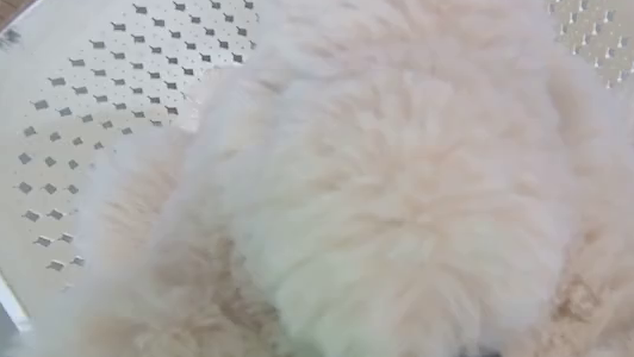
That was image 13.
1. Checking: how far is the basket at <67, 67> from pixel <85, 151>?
about 52 millimeters
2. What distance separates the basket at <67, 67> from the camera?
about 300 millimeters
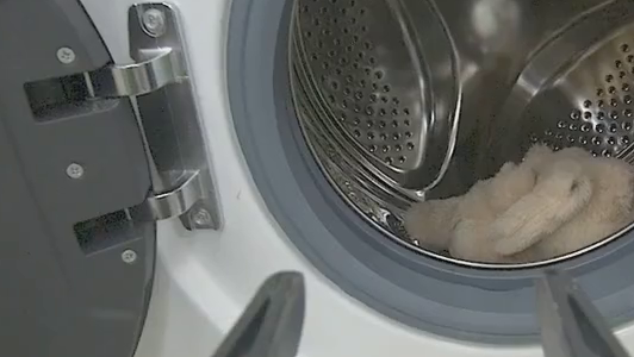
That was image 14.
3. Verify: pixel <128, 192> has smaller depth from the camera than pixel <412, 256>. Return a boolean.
true
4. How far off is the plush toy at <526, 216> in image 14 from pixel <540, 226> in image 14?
about 15 millimeters
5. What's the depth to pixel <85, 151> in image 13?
about 336 millimeters
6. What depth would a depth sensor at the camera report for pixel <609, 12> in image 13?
about 259 millimeters
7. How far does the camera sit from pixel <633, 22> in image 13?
about 244 millimeters
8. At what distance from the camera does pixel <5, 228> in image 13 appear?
about 274 millimeters
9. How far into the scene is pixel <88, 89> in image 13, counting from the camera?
about 318 millimeters
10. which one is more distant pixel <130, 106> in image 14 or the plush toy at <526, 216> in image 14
the plush toy at <526, 216> in image 14
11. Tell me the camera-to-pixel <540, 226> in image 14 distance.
about 464 millimeters
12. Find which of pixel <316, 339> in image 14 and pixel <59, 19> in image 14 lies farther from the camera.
pixel <316, 339> in image 14
